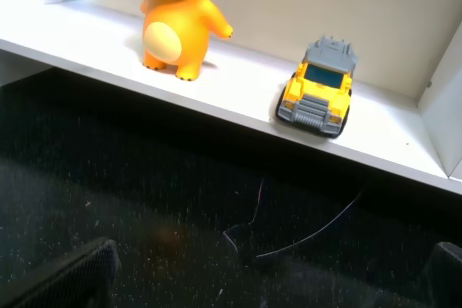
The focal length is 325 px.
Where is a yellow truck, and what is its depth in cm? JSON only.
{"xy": [321, 78], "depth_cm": 27.7}
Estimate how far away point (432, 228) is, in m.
0.367
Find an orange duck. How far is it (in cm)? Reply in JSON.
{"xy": [177, 28], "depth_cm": 30.2}
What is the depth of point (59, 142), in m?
0.363
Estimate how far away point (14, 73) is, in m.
0.443
